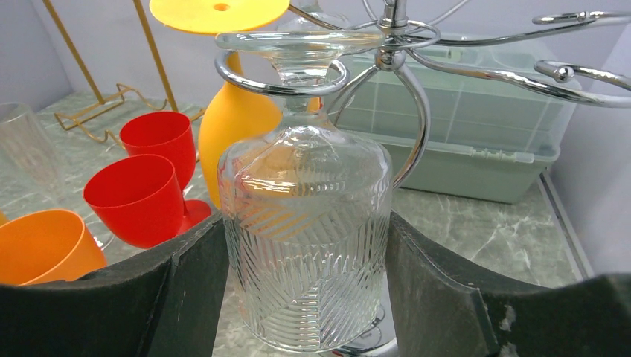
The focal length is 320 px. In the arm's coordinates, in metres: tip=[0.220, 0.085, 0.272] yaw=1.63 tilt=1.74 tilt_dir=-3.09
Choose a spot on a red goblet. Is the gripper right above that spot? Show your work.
Red goblet: at (123, 181)
Going straight down, the gripper lands at: (308, 217)
Gap right in the picture ≈ -0.217 m
Gap up in the picture ≈ 0.166 m
Picture right, in the arm's axes = (cos(yaw), sin(yaw)) = (cos(1.63), sin(1.63)) = (-0.059, 0.998)
Picture up, in the arm's axes = (-sin(yaw), cos(yaw)) = (-0.998, -0.059)
Move = gap right × picture right + gap up × picture up = -0.217 × (-0.059, 0.998) + 0.166 × (-0.998, -0.059) = (-0.153, -0.226) m
Goal = tip + move = (0.220, 0.085) + (-0.153, -0.226) = (0.067, -0.141) m
Distance to move = √((-0.153)² + (-0.226)²) = 0.273 m
Lined up (within 0.02 m)? 0.273 ≥ 0.02, so no
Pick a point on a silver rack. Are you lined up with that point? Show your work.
Silver rack: at (402, 30)
Going straight down, the gripper lands at: (308, 217)
Gap right in the picture ≈ 0.055 m
Gap up in the picture ≈ 0.101 m
Picture right, in the arm's axes = (cos(yaw), sin(yaw)) = (cos(1.63), sin(1.63)) = (-0.059, 0.998)
Picture up, in the arm's axes = (-sin(yaw), cos(yaw)) = (-0.998, -0.059)
Move = gap right × picture right + gap up × picture up = 0.055 × (-0.059, 0.998) + 0.101 × (-0.998, -0.059) = (-0.104, 0.049) m
Goal = tip + move = (0.220, 0.085) + (-0.104, 0.049) = (0.116, 0.134) m
Distance to move = √((-0.104)² + 0.049²) = 0.115 m
Lined up (within 0.02 m)? 0.115 ≥ 0.02, so no
